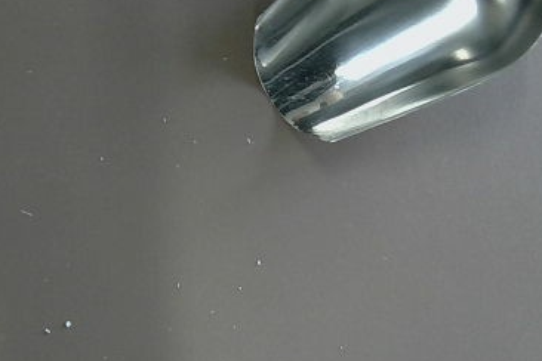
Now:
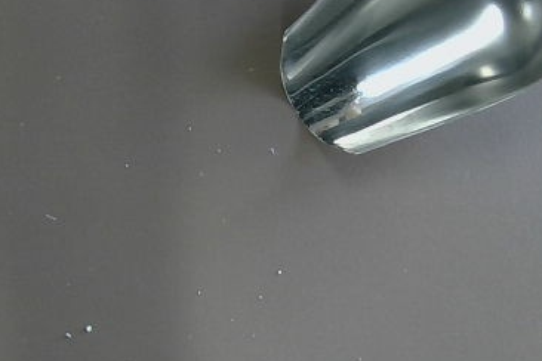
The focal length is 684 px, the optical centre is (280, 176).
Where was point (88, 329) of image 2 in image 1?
[67, 324]
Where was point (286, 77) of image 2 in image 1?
[260, 65]
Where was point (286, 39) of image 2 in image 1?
[259, 26]
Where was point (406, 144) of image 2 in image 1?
[383, 130]
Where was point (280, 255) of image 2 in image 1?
[259, 244]
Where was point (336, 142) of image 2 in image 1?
[312, 130]
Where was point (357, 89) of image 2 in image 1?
[334, 75]
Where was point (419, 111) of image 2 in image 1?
[395, 97]
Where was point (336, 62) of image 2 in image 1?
[310, 49]
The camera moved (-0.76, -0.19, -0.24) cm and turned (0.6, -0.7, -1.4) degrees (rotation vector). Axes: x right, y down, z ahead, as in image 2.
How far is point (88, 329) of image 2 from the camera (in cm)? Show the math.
Same point in image 1: (67, 324)
Lens distortion: small
Without the rotation = (67, 324) rotated by (-0.6, 0.7, 1.4) degrees = (72, 326)
Disparity in x = 72 - 88 = -16 px
Pixels from centre = 72 - 280 = -208 px
Depth = (focal length * move right - pixels from centre * move ahead) / disparity = (684 * (-0.76) - (-208) * (-0.24)) / (-16) = (-519.84 - 49.92) / (-16) = -569.76 / (-16) = 35.6 cm
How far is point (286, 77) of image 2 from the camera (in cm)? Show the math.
Same point in image 1: (260, 65)
Lens distortion: small
Without the rotation = (260, 65) rotated by (-0.6, 0.7, 1.4) degrees = (271, 72)
Disparity in x = 271 - 286 = -15 px
Pixels from centre = 271 - 280 = -9 px
Depth = (focal length * move right - pixels from centre * move ahead) / disparity = (684 * (-0.76) - (-9) * (-0.24)) / (-15) = (-519.84 - 2.16) / (-15) = -522 / (-15) = 34.8 cm
